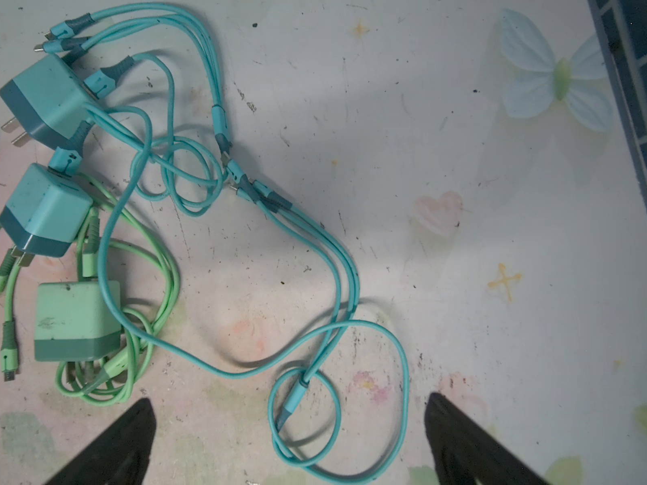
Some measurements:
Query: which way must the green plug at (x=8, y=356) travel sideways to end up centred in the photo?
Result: right
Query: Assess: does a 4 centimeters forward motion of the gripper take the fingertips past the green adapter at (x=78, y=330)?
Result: Nope
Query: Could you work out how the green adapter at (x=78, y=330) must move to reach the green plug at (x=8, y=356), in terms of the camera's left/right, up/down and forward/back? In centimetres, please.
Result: 7.0 to the left; 2.4 down; 2.7 forward
